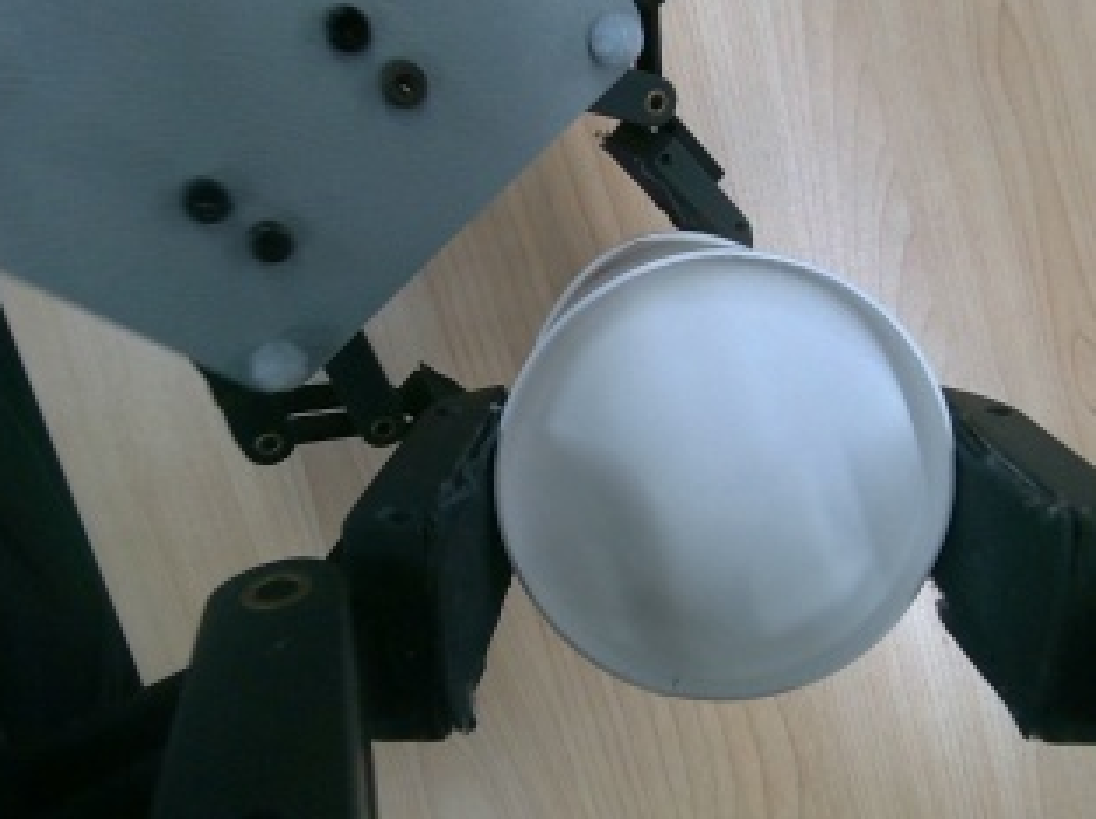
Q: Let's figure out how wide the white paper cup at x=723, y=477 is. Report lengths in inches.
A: 2.1 in.
